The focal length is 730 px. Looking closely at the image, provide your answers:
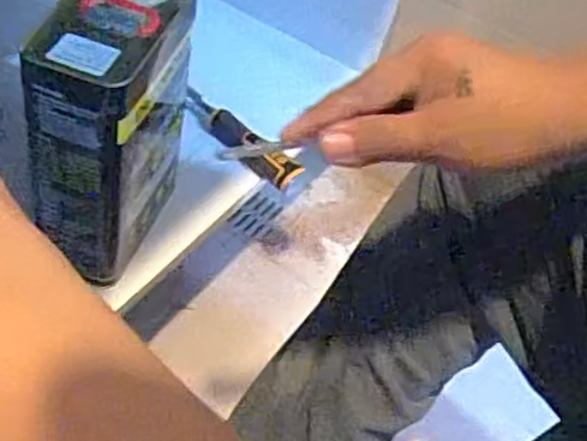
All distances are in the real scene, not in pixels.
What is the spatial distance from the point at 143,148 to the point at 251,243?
381 millimetres

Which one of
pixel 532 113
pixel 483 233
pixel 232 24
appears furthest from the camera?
pixel 232 24

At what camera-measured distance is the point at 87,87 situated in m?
0.52

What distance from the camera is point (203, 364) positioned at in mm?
844

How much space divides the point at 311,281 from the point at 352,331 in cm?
31.2

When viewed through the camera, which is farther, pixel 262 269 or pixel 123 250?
pixel 262 269

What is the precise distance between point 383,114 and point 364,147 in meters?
0.02

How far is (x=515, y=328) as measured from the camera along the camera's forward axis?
1.847ft

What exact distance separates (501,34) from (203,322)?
1.582 ft

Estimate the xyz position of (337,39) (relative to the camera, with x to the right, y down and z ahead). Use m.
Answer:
(0.056, -0.237, 0.977)

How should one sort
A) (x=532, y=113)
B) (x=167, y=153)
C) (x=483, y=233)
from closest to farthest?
1. (x=532, y=113)
2. (x=483, y=233)
3. (x=167, y=153)

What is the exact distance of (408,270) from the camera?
0.62 metres

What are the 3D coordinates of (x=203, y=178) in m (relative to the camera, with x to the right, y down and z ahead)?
(-0.104, -0.048, 0.837)

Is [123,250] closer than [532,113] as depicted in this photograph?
No

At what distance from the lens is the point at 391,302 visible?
63.1 centimetres

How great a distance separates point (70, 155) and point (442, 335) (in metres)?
0.33

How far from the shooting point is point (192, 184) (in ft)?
2.75

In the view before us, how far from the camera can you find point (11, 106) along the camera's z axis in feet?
2.84

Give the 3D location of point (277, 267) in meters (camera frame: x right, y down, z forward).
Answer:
(-0.022, 0.062, 0.969)

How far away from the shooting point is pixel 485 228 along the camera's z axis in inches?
22.39

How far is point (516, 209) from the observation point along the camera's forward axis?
1.780 ft

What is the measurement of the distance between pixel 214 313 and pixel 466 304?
38.6 centimetres

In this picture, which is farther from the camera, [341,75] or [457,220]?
[341,75]
